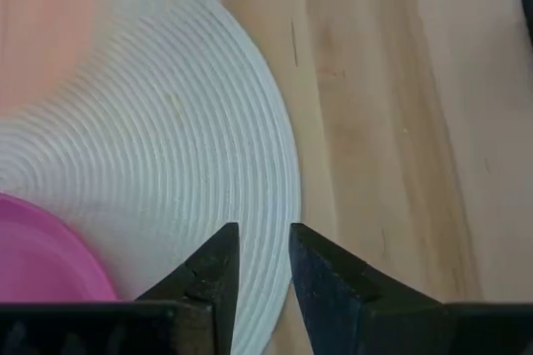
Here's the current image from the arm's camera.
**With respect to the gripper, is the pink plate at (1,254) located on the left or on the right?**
The answer is left.

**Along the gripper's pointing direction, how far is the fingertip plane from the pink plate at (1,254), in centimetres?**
Approx. 5.9 centimetres.

